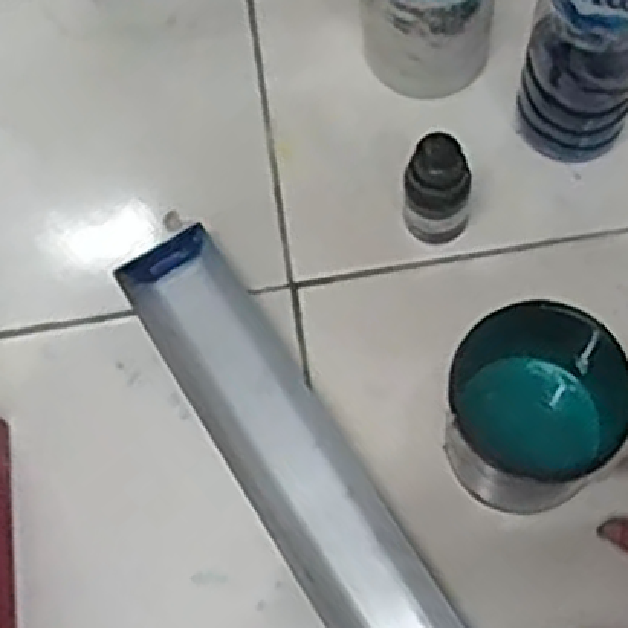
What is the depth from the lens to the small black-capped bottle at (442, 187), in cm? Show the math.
Edges: (437, 131), (437, 244)
Physical span across the view ≈ 8.1 cm
Span in the image = 244 - 131 = 113 px
Focal length ≈ 1030 px
Distance from the camera = focal length · physical span / span in the image = 1030 · 8.1 / 113 = 73.8 cm
